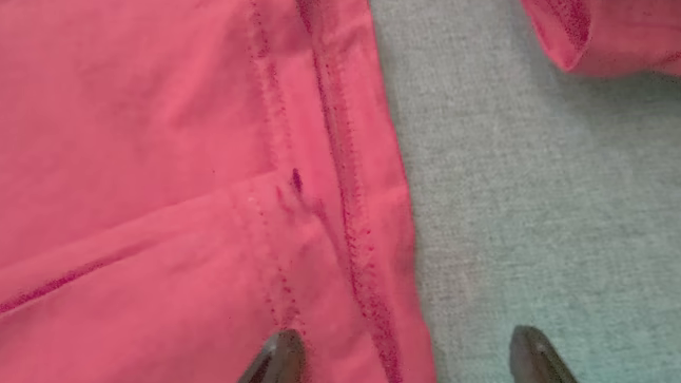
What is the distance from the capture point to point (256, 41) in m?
0.17

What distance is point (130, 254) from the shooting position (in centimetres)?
12.8

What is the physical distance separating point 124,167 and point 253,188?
38mm

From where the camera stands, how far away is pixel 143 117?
0.521 ft

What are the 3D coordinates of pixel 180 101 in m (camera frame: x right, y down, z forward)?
(-0.044, -0.024, 0.160)

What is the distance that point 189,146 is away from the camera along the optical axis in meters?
0.15

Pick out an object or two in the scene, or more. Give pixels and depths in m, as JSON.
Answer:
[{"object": "hem", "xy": [397, 304], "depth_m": 0.116}]

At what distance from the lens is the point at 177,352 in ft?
0.37

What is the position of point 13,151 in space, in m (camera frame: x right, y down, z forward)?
(-0.090, -0.010, 0.157)

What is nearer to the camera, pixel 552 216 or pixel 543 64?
pixel 552 216

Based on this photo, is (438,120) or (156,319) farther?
(438,120)

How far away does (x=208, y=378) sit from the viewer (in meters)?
0.11

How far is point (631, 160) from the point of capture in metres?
0.13

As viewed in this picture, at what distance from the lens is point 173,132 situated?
0.15 m

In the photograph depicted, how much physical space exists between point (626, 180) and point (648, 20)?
0.04 meters

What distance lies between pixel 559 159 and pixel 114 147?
0.390 feet

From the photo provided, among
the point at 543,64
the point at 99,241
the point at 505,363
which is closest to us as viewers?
the point at 505,363

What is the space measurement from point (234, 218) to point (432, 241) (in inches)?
1.89
